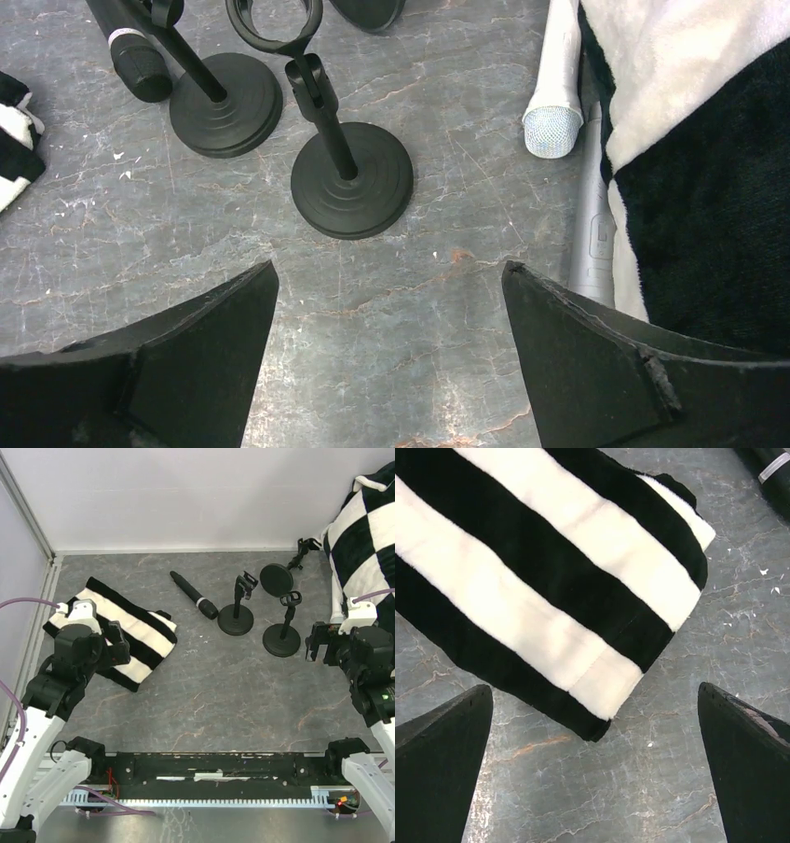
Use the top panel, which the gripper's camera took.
What is the Euclidean distance from the gripper fingertips to the silver-grey microphone located at 593,224, in mm? Tell me briefly.
Answer:
The distance separating the silver-grey microphone located at 593,224 from the fingertips is 237 millimeters.
Are my fingertips within 79 millimeters of the large checkered pillow located at 698,141? Answer yes or no.
Answer:
no
What is the fingertip distance to the white microphone located at 556,83, in mm? Tell me briefly.
Answer:
Measured from the fingertips, the white microphone located at 556,83 is 278 millimeters away.
